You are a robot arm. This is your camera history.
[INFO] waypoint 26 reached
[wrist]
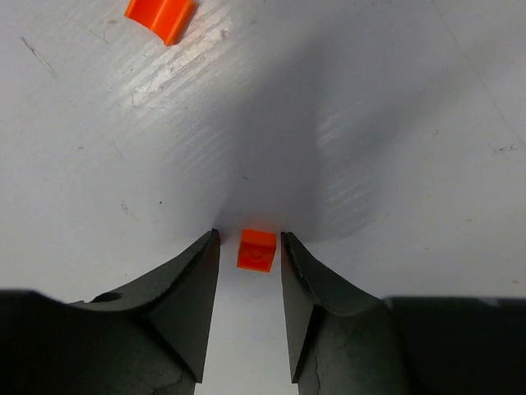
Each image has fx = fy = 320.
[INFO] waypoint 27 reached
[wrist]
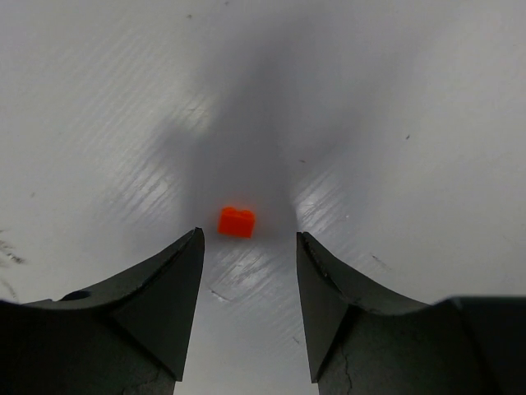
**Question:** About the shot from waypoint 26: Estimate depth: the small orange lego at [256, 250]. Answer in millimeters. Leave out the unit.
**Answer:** 147

